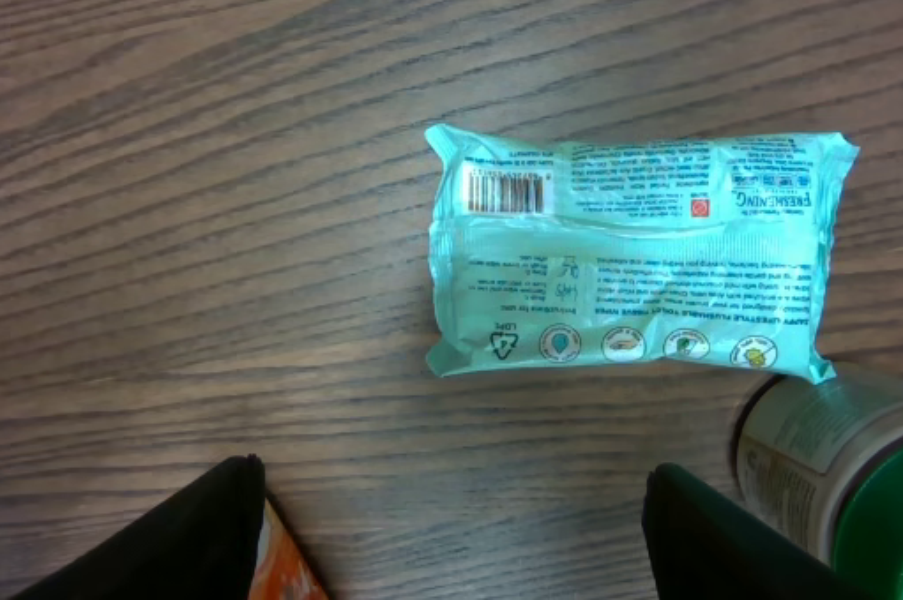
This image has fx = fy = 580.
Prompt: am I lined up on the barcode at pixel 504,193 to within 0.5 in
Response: No

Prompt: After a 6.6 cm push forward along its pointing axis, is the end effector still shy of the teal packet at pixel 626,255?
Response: Yes

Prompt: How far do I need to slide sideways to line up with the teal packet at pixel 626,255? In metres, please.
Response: Right 0.051 m

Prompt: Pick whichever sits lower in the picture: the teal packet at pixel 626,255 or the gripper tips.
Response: The gripper tips

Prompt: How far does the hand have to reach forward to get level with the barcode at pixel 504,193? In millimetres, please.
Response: Approximately 103 mm

